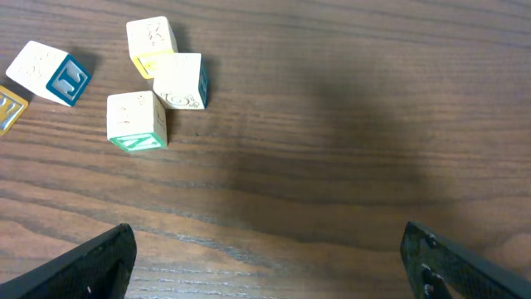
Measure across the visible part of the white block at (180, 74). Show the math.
Real size ≈ 3.9 cm
Opposite edges: (180, 53), (180, 109)
Apparent size = 109 − 53 = 56 px
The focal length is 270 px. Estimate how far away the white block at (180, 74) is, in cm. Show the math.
Depth = focal length × real size ÷ apparent size = 270 × 3.9 ÷ 56 = 18.8 cm
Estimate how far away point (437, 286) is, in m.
0.080
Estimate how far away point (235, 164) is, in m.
0.194
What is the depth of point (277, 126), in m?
0.205
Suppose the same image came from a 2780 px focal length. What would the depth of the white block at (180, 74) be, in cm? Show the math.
Depth = focal length × real size ÷ apparent size = 2780 × 3.9 ÷ 56 = 193.6 cm
